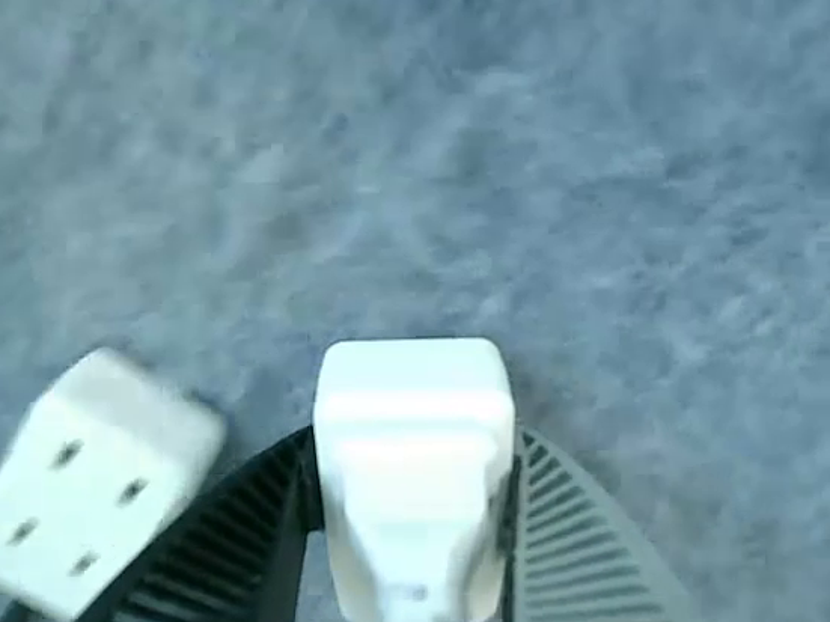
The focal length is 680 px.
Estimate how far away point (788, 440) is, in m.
0.121
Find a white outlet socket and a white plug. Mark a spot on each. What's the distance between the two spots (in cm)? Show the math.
White outlet socket: pixel (86, 481), depth ~ 12.4 cm
White plug: pixel (413, 461), depth ~ 10.7 cm
Offset across the image ~ 5.9 cm
Depth offset = 12.4 - 10.7 = 1.7 cm
Total distance = sqrt(offset across the image**2 + depth offset**2) = sqrt(5.9**2 + 1.7**2) = 6.1 cm
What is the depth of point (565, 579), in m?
0.090
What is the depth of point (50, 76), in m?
0.120
